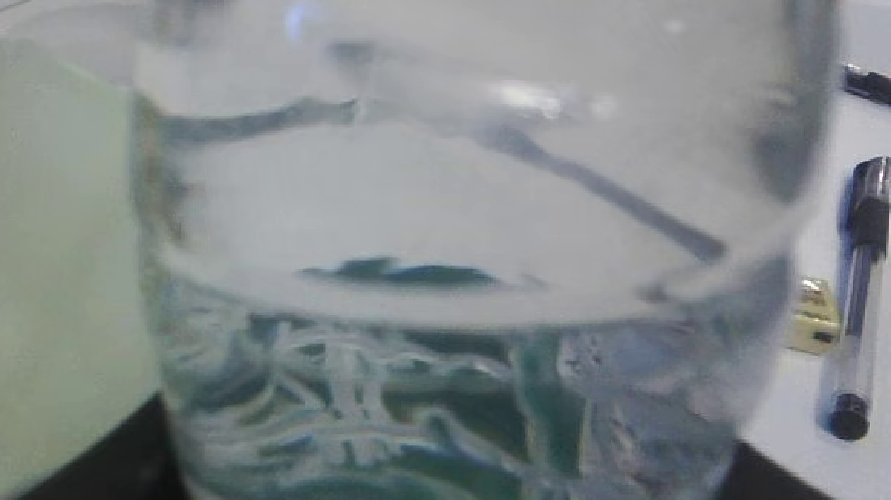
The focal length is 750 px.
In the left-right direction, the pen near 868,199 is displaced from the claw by 6 inches to the right.
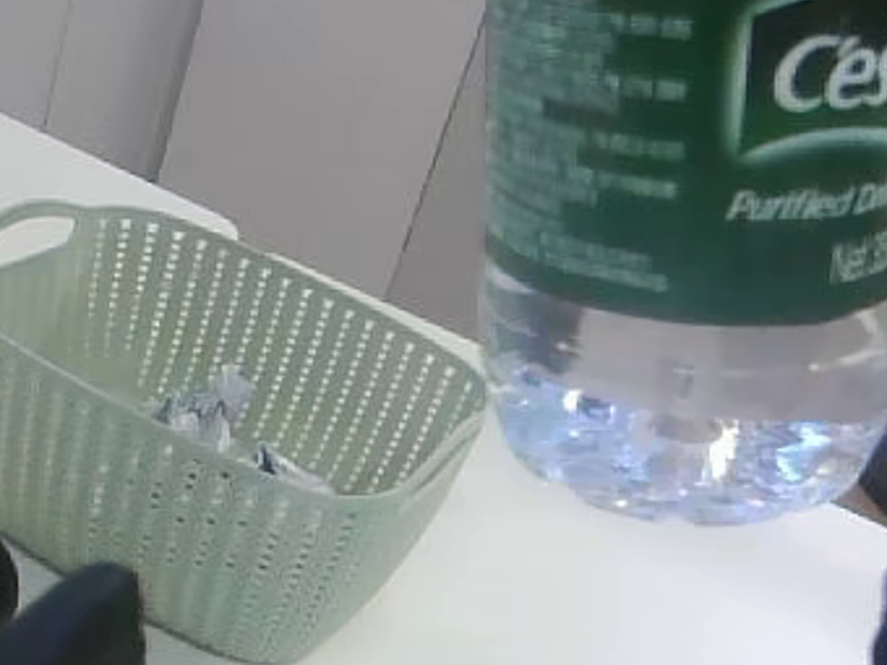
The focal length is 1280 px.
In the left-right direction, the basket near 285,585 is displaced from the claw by 3 inches to the left.
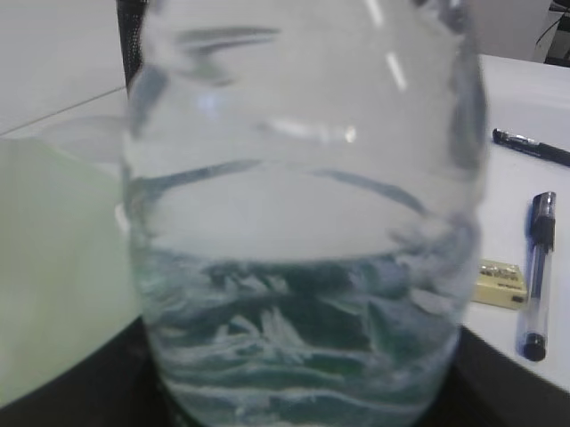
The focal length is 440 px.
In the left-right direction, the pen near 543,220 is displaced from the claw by 6 inches to the right.
